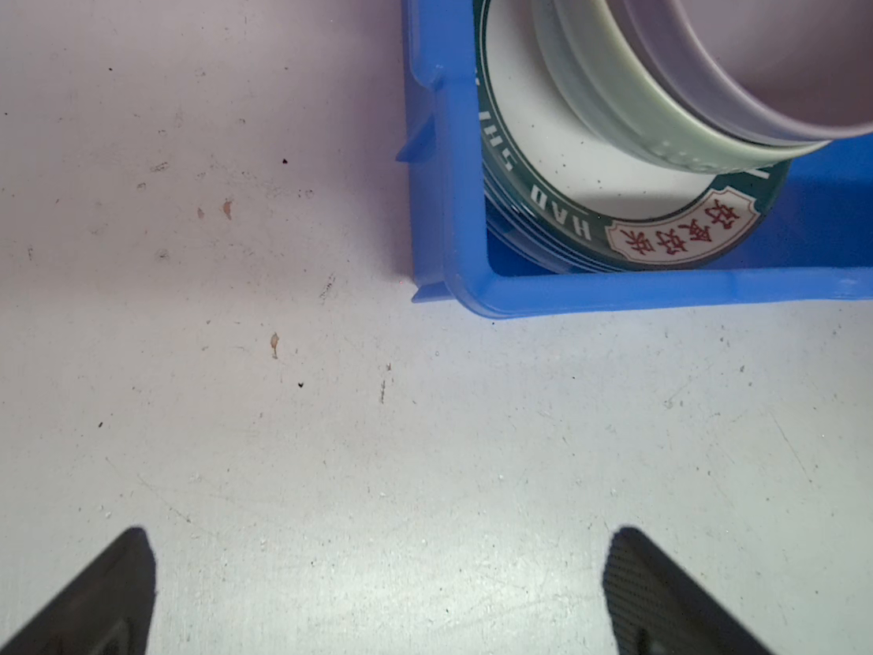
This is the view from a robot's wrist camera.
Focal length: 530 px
how far is the hand from the pale green bowl at (604, 75) at the finger tips about 171 millimetres
